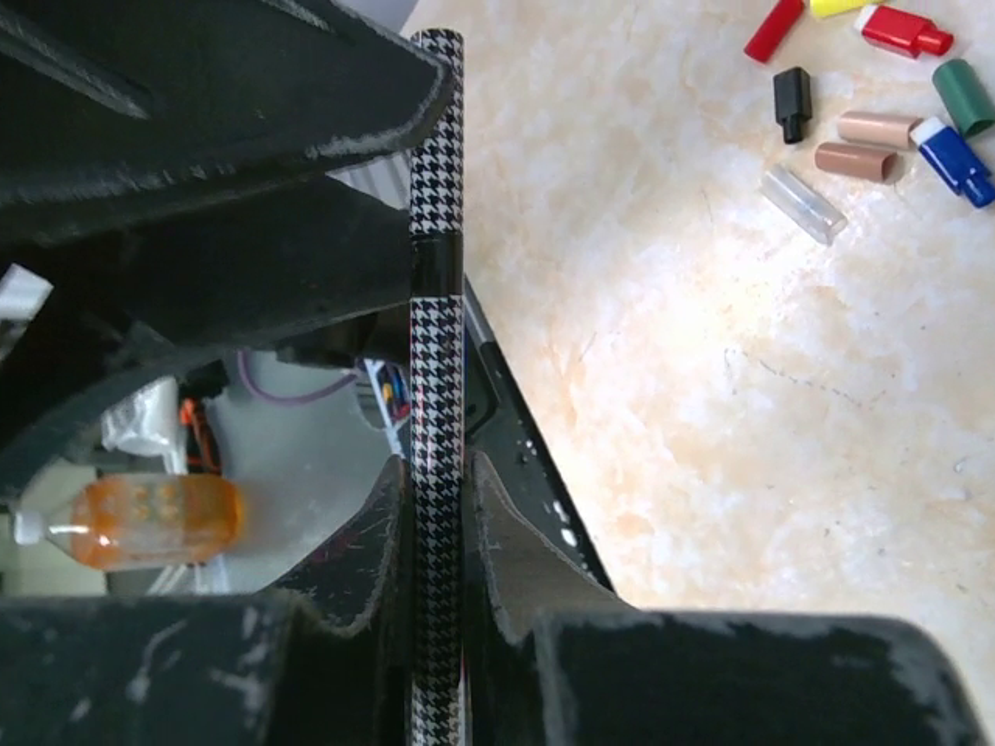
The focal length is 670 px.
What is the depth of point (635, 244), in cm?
38.4
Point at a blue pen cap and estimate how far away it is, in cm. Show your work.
Pixel: (944, 148)
Edges: (923, 123), (989, 203)
Apparent size = √((989 − 923)² + (203 − 123)²) = 104 px
Actual size ≈ 4.2 cm
Depth = focal length × actual size ÷ apparent size = 670 × 4.2 ÷ 104 = 27.1 cm
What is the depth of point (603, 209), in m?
0.403
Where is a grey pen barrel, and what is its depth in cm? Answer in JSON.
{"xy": [436, 159], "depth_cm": 10.8}
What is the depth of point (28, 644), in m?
0.032
